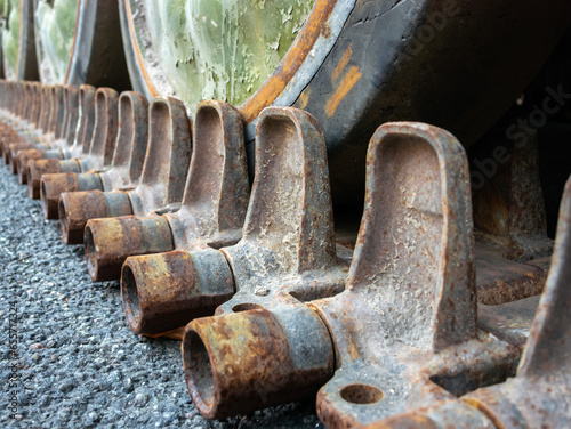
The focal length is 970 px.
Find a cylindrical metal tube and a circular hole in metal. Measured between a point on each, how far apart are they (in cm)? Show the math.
Cylindrical metal tube: at (255, 359), depth ≈ 47.0 cm
Circular hole in metal: at (198, 370), depth ≈ 49.8 cm
Gap in the image plane ≈ 3.2 cm
Depth gap = 49.8 - 47.0 = 2.8 cm
Distance = √(gap in the image plane² + depth gap²) = √(3.2² + 2.8²) = 4.3 cm
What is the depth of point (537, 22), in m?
0.556
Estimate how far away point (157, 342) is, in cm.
59.2
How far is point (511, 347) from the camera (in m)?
0.464
